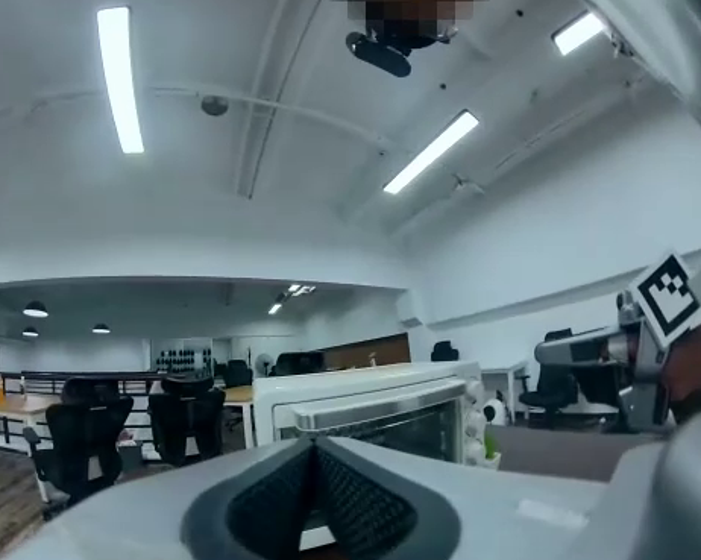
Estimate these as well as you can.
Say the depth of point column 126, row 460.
Estimated at 1026 millimetres.

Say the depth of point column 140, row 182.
Estimated at 2184 millimetres.

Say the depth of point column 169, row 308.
Estimated at 3334 millimetres.

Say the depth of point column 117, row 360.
Estimated at 2571 millimetres.

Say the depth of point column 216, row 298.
Estimated at 3877 millimetres.

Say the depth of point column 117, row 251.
Estimated at 1872 millimetres.

